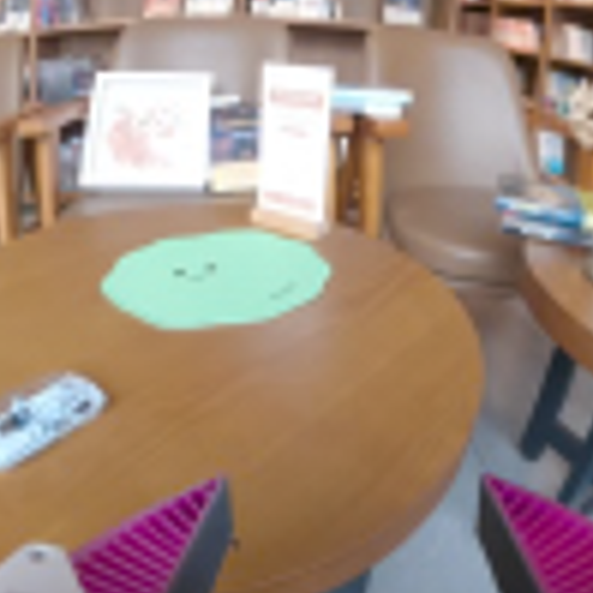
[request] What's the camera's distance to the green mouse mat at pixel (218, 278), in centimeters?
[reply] That's 57 centimeters.
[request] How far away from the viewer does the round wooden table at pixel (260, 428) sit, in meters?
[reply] About 0.37 meters from the camera.
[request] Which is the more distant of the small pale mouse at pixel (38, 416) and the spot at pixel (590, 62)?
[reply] The spot at pixel (590, 62), it's more distant.
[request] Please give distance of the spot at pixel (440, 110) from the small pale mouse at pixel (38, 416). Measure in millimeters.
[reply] Estimated: 1232 millimeters.
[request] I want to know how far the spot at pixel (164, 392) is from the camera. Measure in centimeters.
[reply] The camera is 40 centimeters from the spot at pixel (164, 392).
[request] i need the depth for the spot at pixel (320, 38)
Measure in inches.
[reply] The depth is 85 inches.
